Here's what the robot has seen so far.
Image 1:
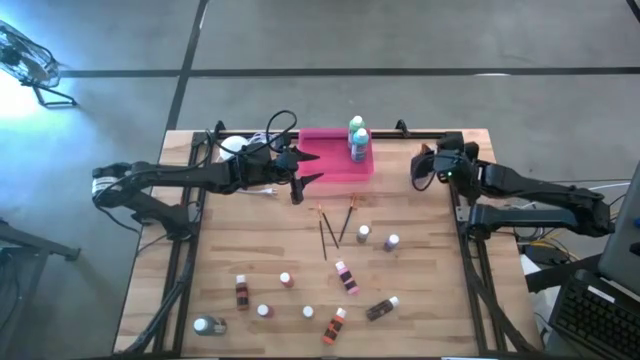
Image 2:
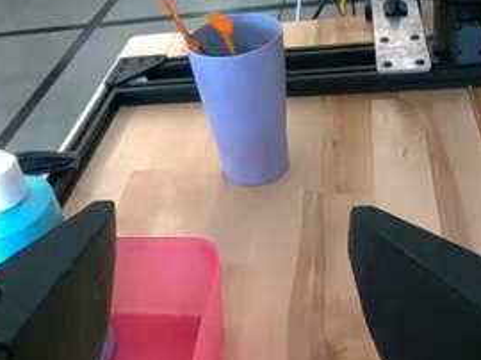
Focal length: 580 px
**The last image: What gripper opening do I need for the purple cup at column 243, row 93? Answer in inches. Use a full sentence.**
The true width of the purple cup at column 243, row 93 is 2.6 inches.

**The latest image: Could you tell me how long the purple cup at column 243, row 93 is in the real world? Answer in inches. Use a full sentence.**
End to end, the purple cup at column 243, row 93 spans about 5.6 inches.

